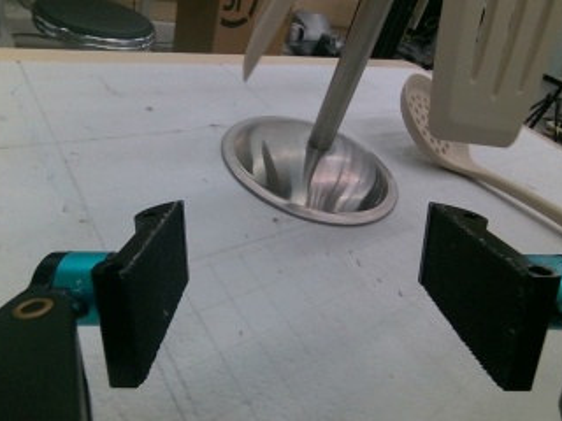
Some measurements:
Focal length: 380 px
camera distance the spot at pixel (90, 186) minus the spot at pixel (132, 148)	-0.041 metres
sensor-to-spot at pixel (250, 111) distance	0.364 metres
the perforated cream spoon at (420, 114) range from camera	0.379 metres
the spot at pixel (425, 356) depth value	0.202 metres
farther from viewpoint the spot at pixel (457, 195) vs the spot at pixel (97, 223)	The spot at pixel (457, 195)
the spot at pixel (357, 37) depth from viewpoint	0.253 metres
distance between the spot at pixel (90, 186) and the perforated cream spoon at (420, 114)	0.305 metres
